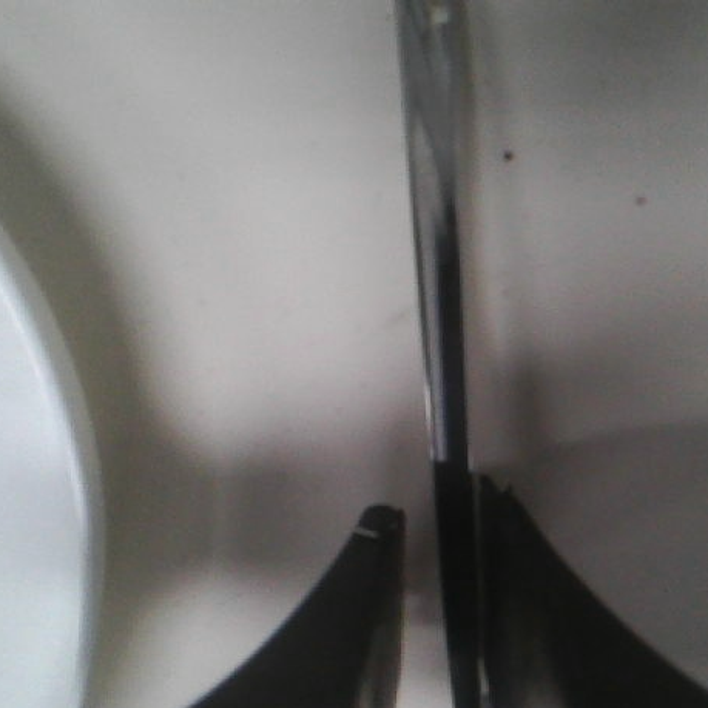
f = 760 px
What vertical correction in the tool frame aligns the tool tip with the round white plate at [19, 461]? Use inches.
up 0.3 in

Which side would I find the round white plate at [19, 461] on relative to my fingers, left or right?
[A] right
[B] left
[B]

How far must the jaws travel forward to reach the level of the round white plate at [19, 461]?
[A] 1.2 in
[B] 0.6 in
[B]

